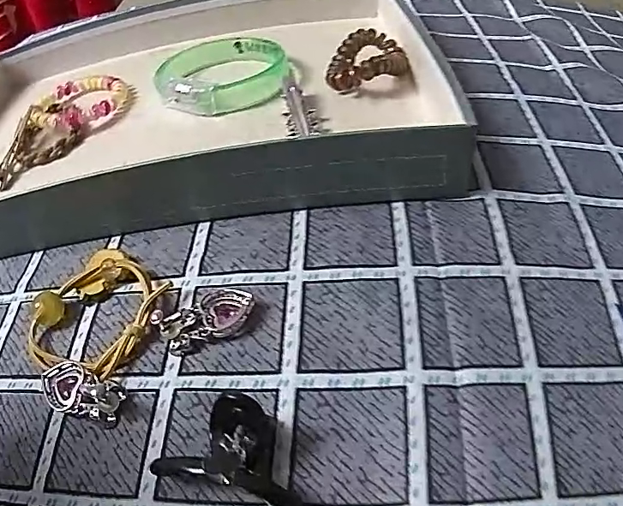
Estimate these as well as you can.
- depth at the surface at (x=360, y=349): 0.165m.
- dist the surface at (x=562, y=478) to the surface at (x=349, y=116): 0.187m.
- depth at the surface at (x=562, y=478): 0.129m.
